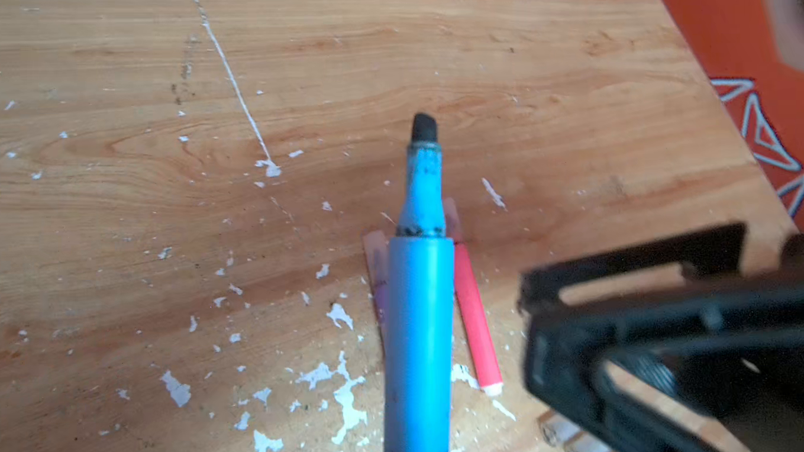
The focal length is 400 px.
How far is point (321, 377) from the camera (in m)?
0.241
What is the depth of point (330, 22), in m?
0.335
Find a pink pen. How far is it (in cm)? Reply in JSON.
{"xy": [487, 370], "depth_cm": 26.5}
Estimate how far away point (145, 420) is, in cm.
20.8
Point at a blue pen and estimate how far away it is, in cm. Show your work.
Location: (420, 252)
Edge pixels: (386, 366), (450, 368)
Size in pixels = sqrt((450 - 386)^2 + (368 - 366)^2) = 64 px
Physical size ≈ 1.4 cm
Distance from the camera = focal length * physical size / size in pixels = 400 * 1.4 / 64 = 8.8 cm
